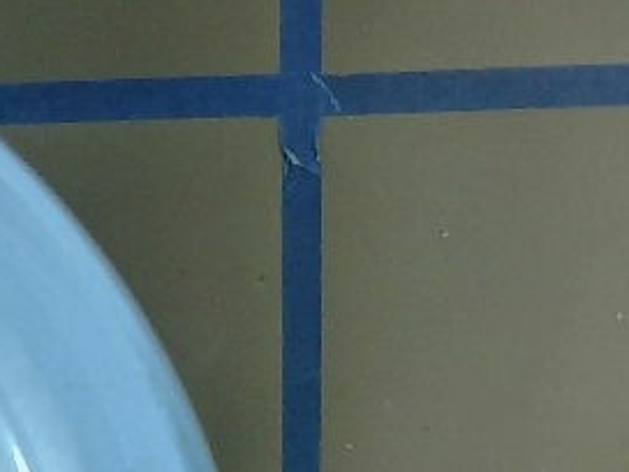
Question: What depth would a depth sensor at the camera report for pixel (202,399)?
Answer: Its depth is about 270 mm.

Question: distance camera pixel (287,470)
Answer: Looks like 277 mm.

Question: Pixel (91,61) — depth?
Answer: Close to 251 mm.

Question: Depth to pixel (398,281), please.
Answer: I'd say 271 mm.

